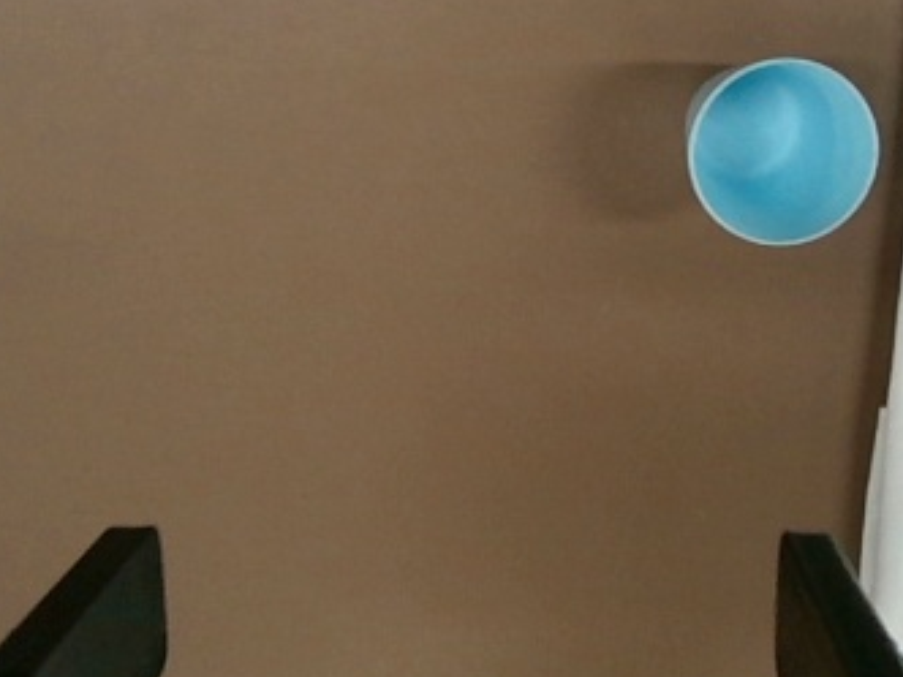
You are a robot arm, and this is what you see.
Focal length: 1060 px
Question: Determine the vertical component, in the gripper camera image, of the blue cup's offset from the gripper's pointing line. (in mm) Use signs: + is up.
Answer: +67

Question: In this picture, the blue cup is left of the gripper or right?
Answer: right

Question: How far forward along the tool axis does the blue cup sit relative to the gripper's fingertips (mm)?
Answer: 338

